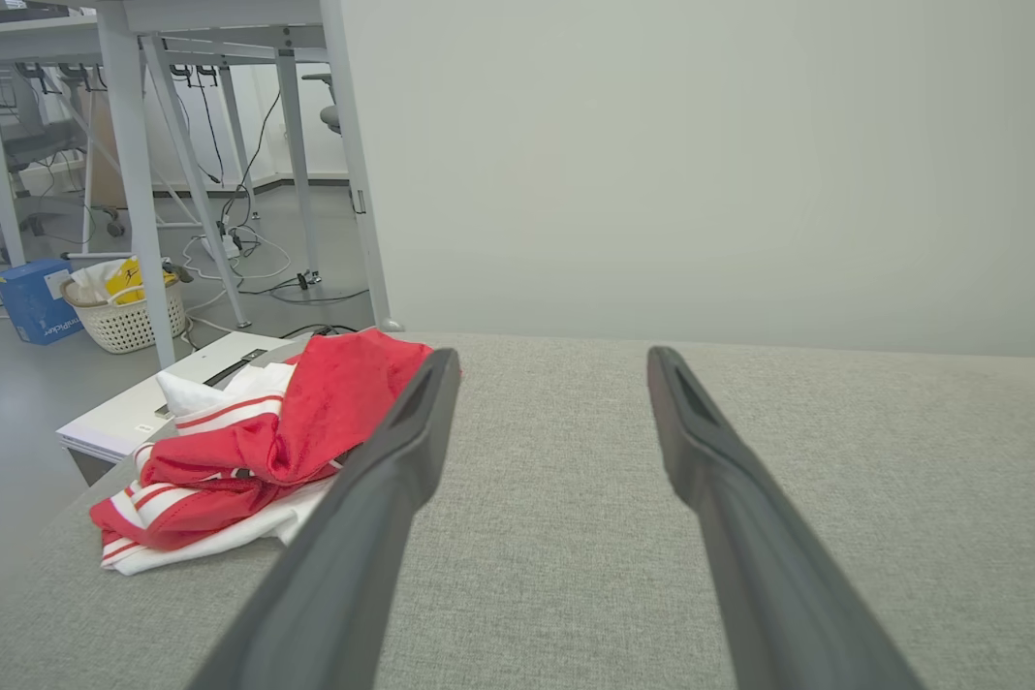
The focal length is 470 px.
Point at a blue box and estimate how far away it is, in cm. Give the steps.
Position in the image: (42, 315)
Edges: (28, 263), (53, 341)
Span in pixels = sqrt((53 - 28)^2 + (341 - 263)^2) = 82 px
Physical span ≈ 21.7 cm
Distance = focal length * physical span / span in pixels = 470 * 21.7 / 82 = 124.4 cm
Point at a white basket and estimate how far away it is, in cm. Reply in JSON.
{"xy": [114, 322], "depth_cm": 115.2}
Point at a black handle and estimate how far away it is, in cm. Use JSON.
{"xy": [812, 646], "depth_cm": 5.0}
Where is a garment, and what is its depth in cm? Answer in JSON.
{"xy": [269, 431], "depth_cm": 25.4}
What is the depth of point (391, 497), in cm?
7.2
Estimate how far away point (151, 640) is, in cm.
21.9
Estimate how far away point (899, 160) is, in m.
0.561
